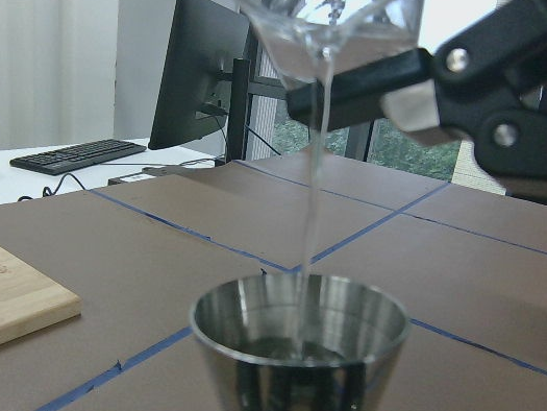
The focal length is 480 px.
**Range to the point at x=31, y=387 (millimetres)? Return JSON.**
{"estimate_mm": 341}

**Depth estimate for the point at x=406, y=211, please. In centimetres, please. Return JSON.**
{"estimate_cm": 94.3}

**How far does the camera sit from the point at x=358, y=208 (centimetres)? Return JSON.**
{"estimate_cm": 91.3}

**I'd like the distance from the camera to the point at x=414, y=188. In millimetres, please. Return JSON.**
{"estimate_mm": 1142}

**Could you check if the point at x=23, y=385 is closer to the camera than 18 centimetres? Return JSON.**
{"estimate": false}

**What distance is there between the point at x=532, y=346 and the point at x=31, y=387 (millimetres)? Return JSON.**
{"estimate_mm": 471}

